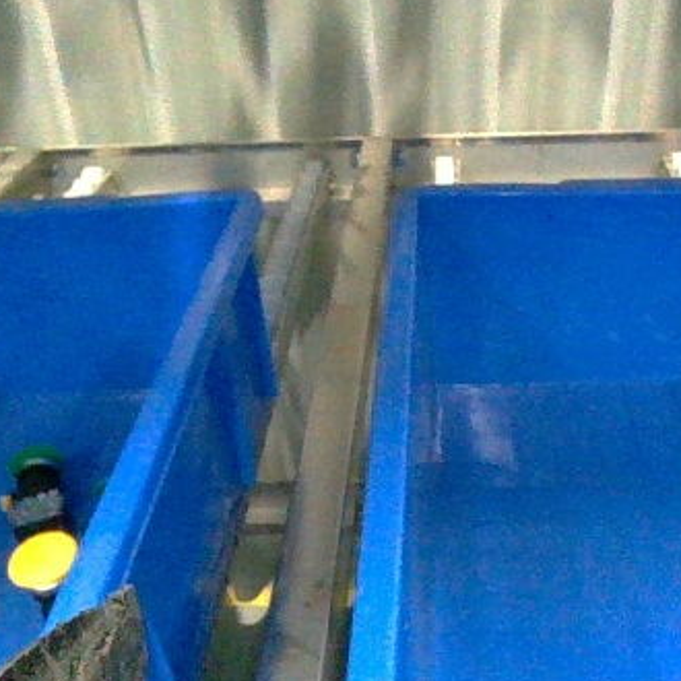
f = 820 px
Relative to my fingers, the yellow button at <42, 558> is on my left.
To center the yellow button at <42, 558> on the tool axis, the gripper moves 22 cm to the left and 23 cm down.
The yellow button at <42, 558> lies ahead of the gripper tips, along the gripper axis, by 30 cm.
